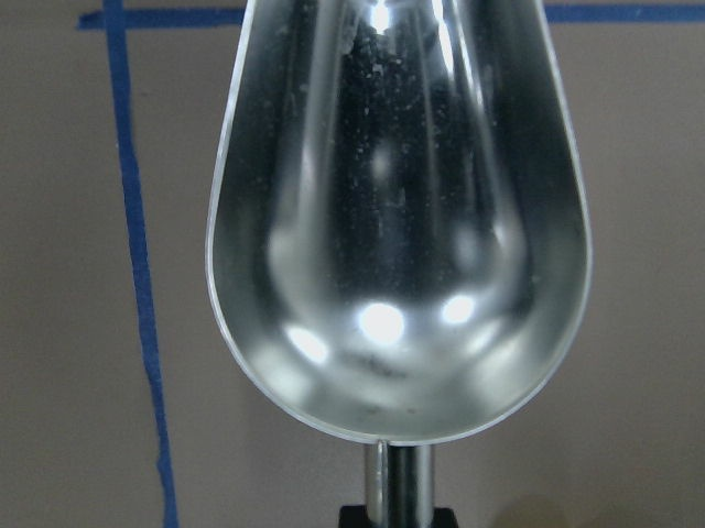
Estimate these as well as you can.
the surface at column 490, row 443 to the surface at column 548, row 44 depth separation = 16.4 cm
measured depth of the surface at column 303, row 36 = 16.4 cm
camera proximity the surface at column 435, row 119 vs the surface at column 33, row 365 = the surface at column 435, row 119
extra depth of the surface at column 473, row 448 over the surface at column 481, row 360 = 17.6 cm
